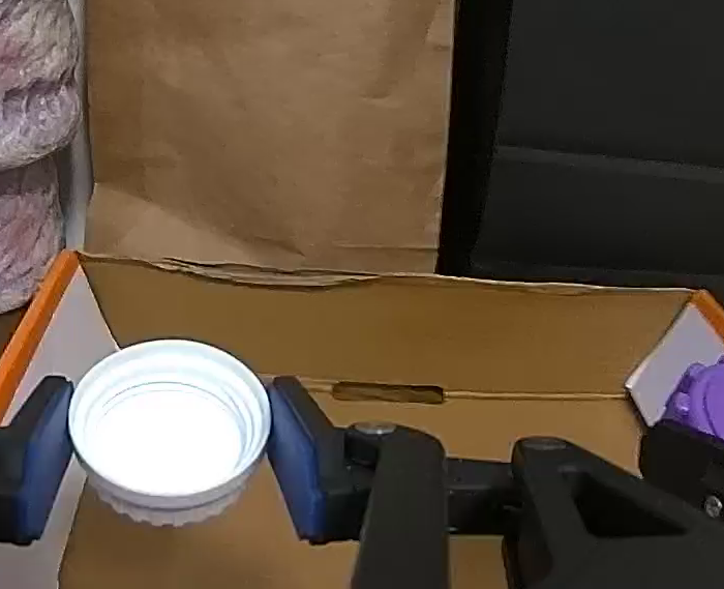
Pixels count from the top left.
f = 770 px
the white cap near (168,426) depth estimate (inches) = 5.6
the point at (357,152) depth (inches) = 16.2
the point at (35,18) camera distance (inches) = 13.4
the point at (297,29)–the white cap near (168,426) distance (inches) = 11.5
